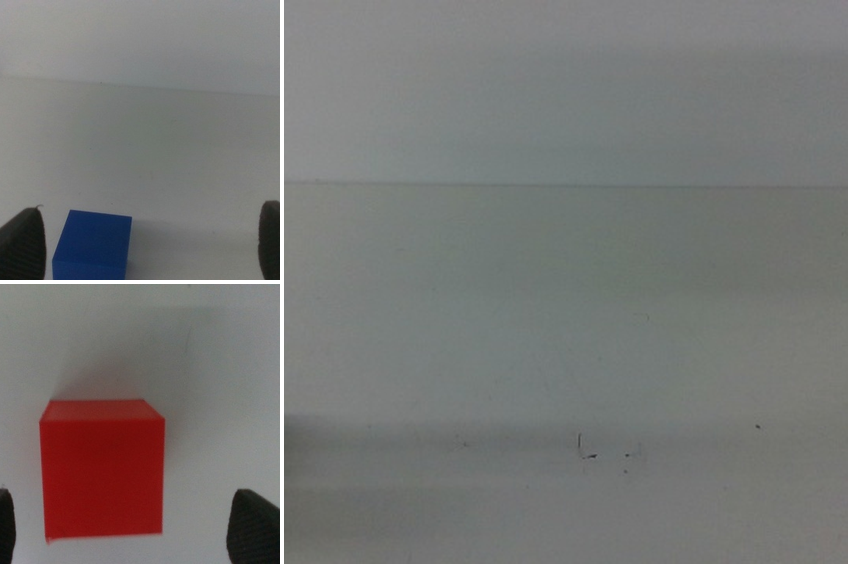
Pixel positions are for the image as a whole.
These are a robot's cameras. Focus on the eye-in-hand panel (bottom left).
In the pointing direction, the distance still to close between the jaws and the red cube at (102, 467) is 0.8 in.
